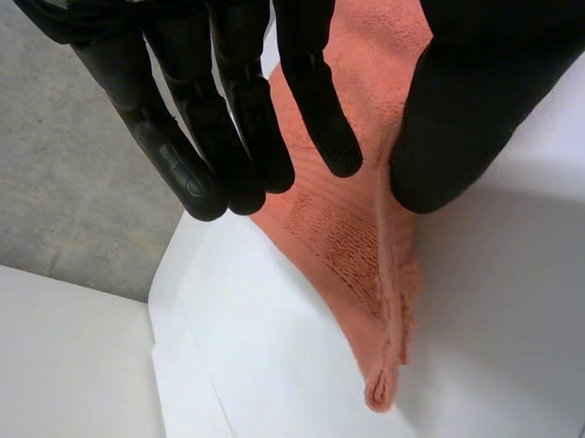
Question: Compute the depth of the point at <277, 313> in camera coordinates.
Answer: approximately 0.229 m

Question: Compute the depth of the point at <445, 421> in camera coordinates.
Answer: approximately 0.120 m

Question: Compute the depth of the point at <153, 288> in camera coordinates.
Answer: approximately 0.551 m

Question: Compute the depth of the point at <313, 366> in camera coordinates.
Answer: approximately 0.183 m

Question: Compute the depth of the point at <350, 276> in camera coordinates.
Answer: approximately 0.179 m

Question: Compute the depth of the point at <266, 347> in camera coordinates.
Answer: approximately 0.224 m

